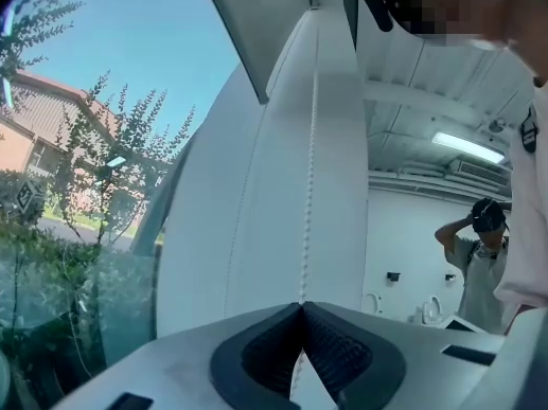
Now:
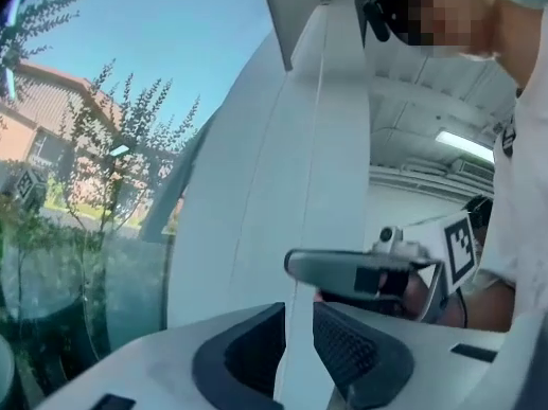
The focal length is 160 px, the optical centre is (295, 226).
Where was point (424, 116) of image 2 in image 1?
[419, 118]
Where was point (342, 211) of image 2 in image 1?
[342, 227]
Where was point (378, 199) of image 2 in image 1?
[377, 204]
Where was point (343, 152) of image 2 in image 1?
[341, 161]
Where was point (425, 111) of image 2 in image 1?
[420, 113]
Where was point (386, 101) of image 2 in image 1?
[380, 105]
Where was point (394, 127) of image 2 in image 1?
[390, 131]
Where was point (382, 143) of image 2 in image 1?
[378, 148]
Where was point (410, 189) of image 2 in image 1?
[409, 191]
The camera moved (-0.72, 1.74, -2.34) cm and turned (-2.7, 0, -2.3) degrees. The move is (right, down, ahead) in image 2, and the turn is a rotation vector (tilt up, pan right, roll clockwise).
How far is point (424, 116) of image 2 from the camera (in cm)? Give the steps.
Match in image 1: (419, 118)
Lens distortion: too large to triangulate
Depth ≈ 132.9 cm
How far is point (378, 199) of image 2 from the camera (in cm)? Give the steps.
Match in image 1: (377, 204)
Lens distortion: too large to triangulate
Depth ≈ 255.9 cm
